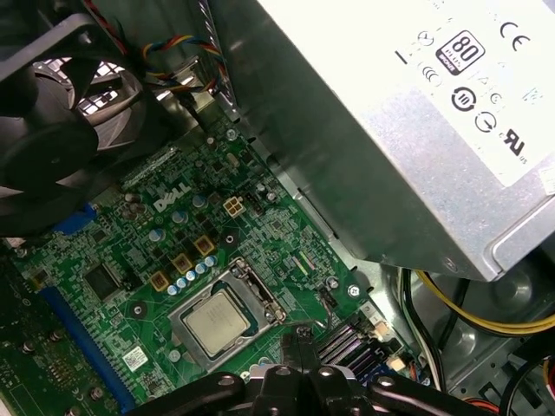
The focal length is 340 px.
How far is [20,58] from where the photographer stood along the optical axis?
0.291 ft

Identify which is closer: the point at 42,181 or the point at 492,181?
the point at 492,181

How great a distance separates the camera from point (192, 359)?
0.710ft

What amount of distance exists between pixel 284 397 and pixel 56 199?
0.141m

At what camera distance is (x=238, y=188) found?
0.229 m

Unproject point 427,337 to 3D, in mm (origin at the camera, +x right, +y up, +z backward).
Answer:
(95, -80, -216)

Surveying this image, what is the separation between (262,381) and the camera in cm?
10.9

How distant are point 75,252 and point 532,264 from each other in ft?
1.013

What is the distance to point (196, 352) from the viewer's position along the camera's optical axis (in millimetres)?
215

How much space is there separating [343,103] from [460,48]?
0.035m

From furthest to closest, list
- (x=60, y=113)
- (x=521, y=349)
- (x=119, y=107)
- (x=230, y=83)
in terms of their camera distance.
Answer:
(x=521, y=349)
(x=230, y=83)
(x=119, y=107)
(x=60, y=113)

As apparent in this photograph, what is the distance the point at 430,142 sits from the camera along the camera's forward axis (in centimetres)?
8.9

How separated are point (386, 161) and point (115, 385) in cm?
21.1

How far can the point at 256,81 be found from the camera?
14.8 centimetres

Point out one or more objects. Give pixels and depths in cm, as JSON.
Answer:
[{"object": "silver power supply", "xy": [390, 130], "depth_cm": 8.9}, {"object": "black fan", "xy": [62, 113], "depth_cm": 12.5}, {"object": "metal-framed socket", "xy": [261, 298], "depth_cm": 21.8}, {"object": "cpu", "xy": [216, 323], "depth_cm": 21.5}]

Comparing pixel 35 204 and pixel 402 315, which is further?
pixel 402 315

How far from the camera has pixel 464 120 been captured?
0.089 meters

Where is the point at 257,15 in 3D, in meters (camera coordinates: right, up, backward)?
(-0.006, 0.057, -0.099)
